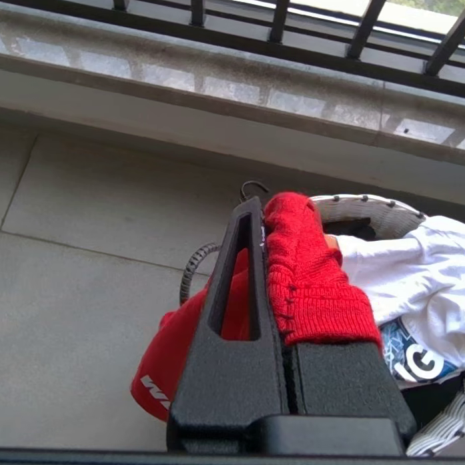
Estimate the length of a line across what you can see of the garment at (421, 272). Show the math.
True size ≈ 15.5 cm
Endpoints: (396, 318), (452, 219)
Size in the image = √((452 - 396)² + (318 - 219)²) = 114 px
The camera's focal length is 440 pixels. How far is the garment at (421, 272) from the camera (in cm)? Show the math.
Depth = focal length × true size / size in the image = 440 × 15.5 / 114 = 59.8 cm
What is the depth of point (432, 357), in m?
0.543
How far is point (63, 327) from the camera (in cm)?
86.1
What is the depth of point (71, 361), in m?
0.841
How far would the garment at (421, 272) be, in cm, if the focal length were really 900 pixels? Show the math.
Depth = focal length × true size / size in the image = 900 × 15.5 / 114 = 122.4 cm
